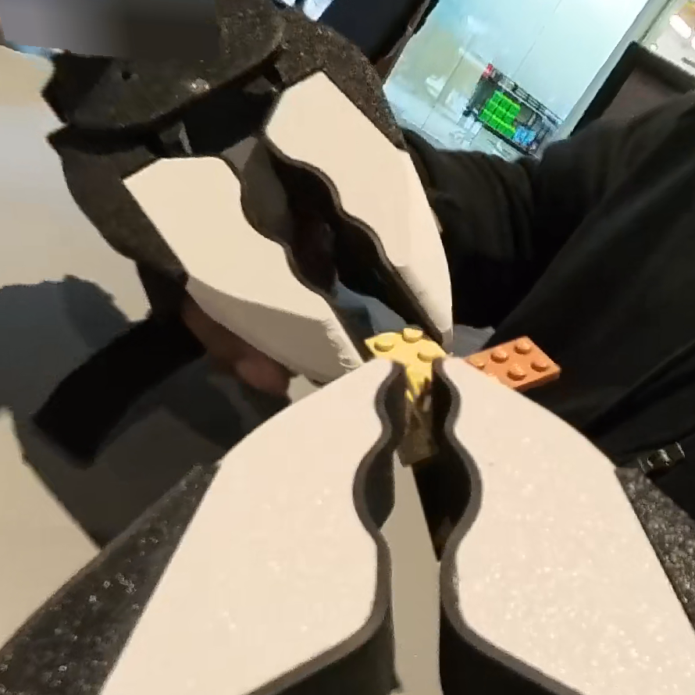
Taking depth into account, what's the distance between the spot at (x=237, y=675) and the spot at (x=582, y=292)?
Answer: ~0.303 m
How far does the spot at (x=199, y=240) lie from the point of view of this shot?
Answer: I'd say 0.178 m.
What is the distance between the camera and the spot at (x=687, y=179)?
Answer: Its depth is about 0.304 m.
